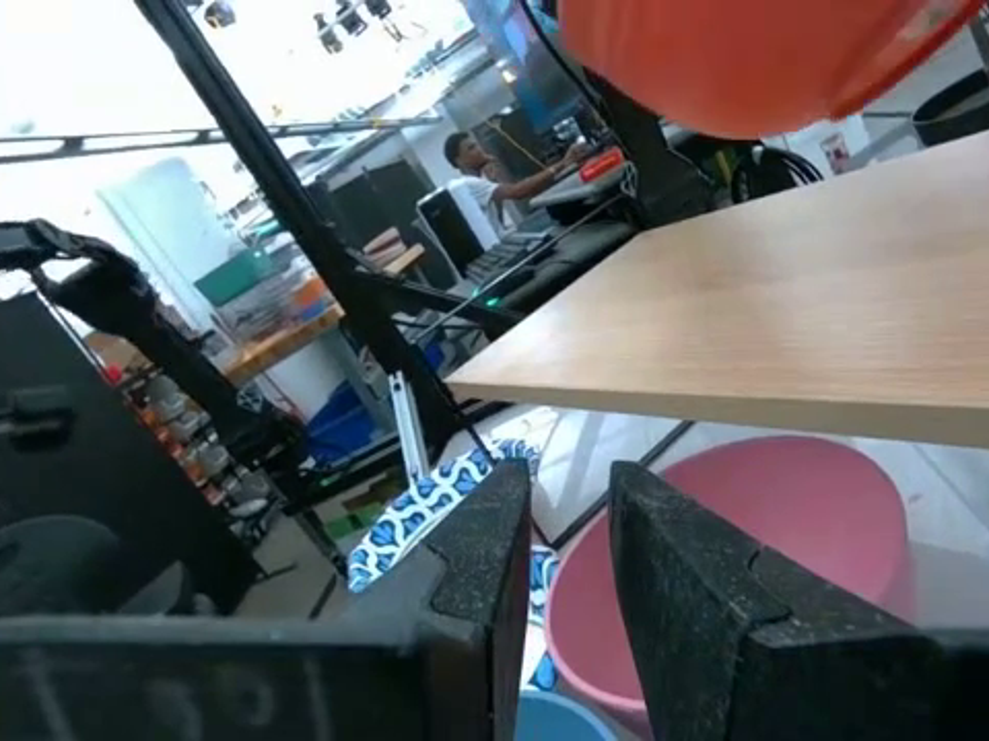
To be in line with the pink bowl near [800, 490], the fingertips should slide 0.123 m to the right.
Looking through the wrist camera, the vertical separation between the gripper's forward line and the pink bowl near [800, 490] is 0.100 m down.
